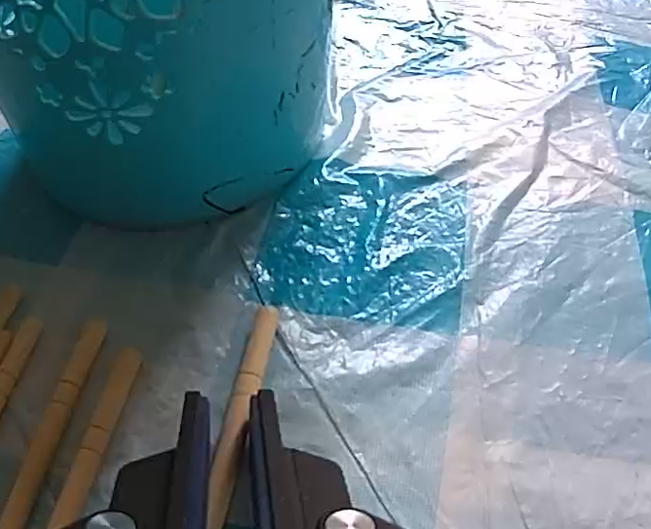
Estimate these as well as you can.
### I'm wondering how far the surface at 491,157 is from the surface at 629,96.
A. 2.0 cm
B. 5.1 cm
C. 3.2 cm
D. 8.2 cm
D

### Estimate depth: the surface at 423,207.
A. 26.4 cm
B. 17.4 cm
B

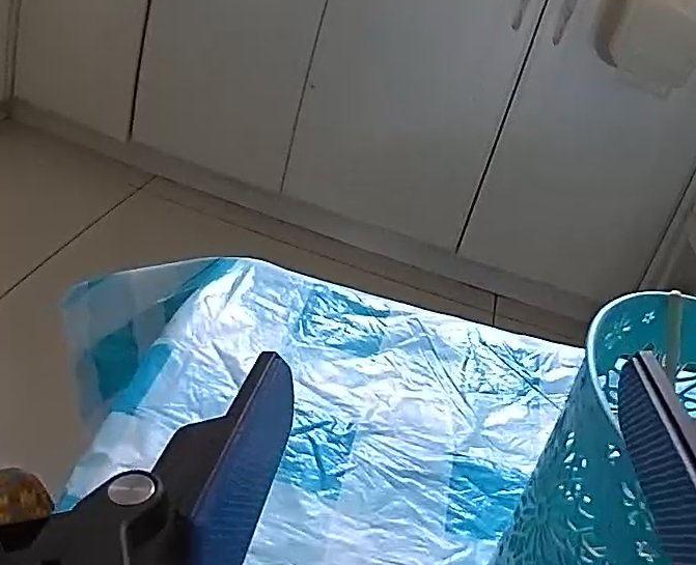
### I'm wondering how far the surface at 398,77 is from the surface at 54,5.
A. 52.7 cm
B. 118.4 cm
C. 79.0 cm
C

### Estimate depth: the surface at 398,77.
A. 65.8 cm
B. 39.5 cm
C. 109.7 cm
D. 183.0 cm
C

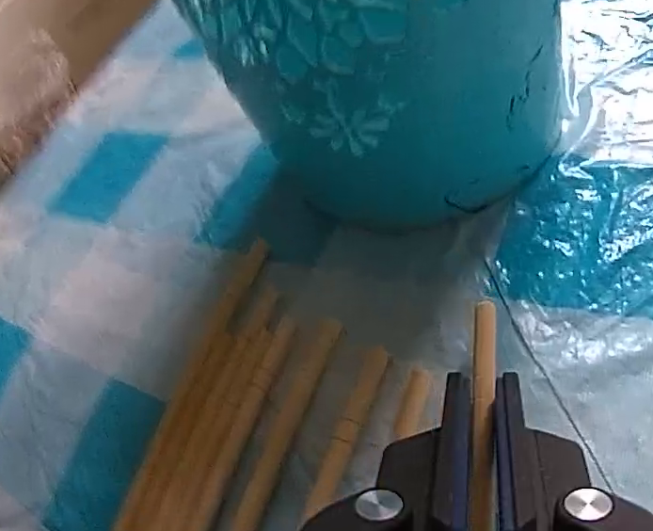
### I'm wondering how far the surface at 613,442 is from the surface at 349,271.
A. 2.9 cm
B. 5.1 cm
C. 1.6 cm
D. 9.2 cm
D

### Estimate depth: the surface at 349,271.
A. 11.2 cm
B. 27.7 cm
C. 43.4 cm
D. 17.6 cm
D

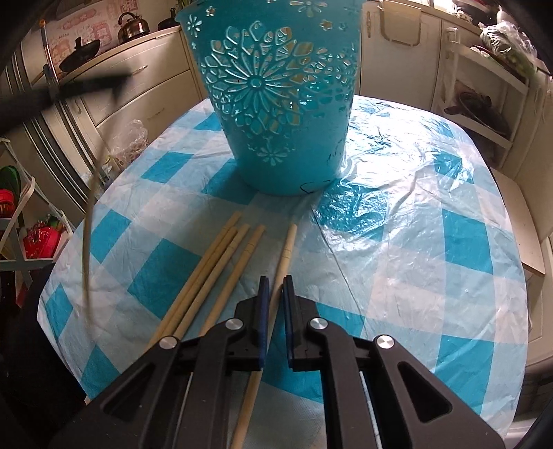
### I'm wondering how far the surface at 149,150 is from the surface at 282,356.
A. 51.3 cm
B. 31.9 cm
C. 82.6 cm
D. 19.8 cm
B

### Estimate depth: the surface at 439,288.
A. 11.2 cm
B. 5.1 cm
A

